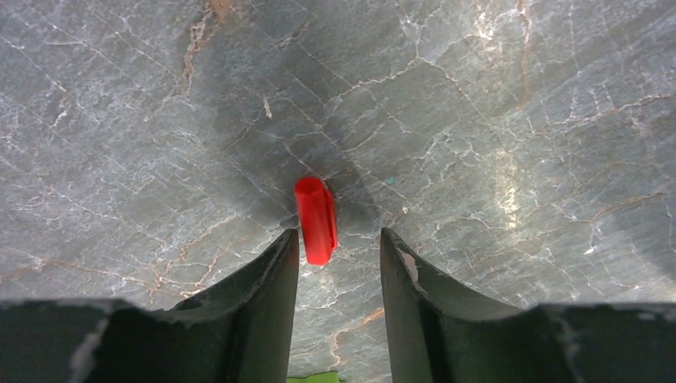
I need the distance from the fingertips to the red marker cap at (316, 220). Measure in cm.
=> 1.6 centimetres.
